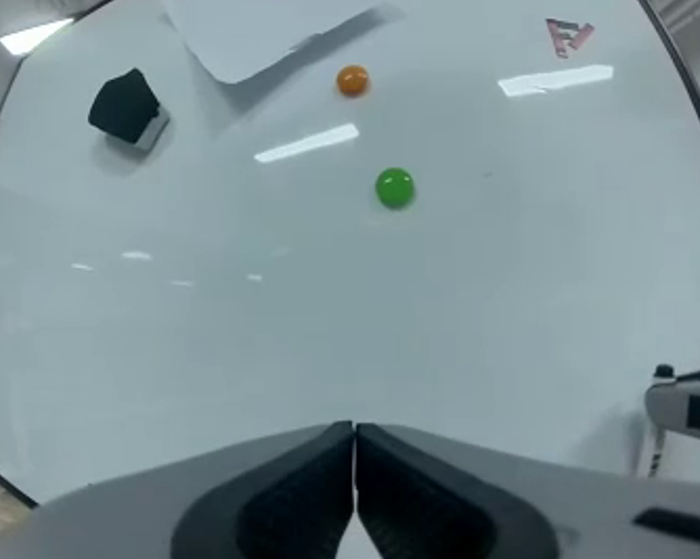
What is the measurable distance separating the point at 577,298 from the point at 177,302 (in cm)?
34.7

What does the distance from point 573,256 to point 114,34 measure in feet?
2.343

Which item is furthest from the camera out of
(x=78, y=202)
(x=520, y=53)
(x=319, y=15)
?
(x=78, y=202)

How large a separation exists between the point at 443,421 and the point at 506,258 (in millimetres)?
135

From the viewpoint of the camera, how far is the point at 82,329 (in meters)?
0.303

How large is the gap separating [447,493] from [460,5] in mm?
413

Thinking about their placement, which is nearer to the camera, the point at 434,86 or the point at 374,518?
the point at 374,518

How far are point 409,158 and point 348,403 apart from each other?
0.207 metres

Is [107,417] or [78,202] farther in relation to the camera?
[78,202]

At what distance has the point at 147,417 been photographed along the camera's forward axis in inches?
10.77

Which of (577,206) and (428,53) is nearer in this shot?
(577,206)

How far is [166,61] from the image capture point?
0.331 m

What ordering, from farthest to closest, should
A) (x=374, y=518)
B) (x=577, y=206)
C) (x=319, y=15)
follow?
(x=319, y=15) > (x=577, y=206) > (x=374, y=518)

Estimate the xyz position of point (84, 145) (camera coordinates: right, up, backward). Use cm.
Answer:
(-36.7, 18.2, -34.3)

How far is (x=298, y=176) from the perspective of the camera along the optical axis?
27.1 centimetres

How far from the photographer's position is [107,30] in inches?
15.12

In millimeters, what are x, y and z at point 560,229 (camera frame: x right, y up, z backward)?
(169, 39, -224)

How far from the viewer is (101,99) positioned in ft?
0.959

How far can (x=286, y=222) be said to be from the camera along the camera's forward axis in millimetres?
268

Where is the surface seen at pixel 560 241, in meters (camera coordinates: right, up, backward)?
(0.167, 0.029, -0.223)

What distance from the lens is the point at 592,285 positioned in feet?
0.702

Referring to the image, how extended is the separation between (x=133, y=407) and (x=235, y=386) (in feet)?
0.430

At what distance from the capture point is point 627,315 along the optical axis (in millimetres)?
205
